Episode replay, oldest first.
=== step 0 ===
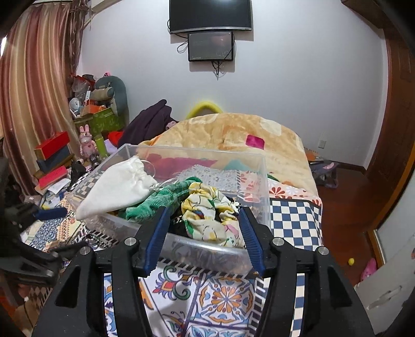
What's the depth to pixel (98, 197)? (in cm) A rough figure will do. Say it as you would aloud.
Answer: fifteen centimetres
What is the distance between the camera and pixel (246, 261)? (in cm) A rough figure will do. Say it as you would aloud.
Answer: thirteen centimetres
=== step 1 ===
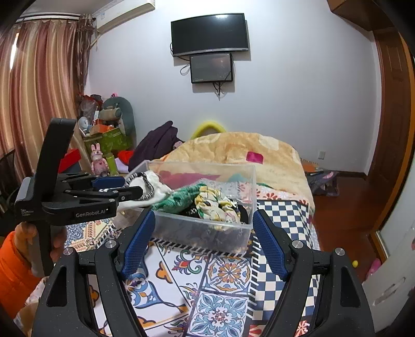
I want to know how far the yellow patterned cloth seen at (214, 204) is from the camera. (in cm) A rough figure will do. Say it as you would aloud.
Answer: twenty-two centimetres
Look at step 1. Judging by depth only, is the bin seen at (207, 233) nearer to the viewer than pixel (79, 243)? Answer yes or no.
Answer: yes
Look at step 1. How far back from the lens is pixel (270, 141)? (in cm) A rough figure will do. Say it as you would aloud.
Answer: eighty-two centimetres
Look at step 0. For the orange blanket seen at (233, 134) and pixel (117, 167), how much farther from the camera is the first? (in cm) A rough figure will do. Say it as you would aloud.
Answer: fifty-one centimetres
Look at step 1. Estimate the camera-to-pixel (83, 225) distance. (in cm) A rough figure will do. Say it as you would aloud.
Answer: twenty-eight centimetres
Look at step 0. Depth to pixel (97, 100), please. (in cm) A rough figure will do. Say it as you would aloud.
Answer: one hundred thirty-eight centimetres
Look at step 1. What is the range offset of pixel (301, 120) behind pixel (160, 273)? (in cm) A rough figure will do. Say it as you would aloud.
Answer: one hundred fourteen centimetres
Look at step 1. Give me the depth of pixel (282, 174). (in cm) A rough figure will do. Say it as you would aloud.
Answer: sixty-four centimetres
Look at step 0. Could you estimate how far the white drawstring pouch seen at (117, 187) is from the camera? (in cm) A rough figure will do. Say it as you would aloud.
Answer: seventeen centimetres
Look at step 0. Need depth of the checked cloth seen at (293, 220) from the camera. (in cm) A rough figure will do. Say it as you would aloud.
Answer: twenty-one centimetres
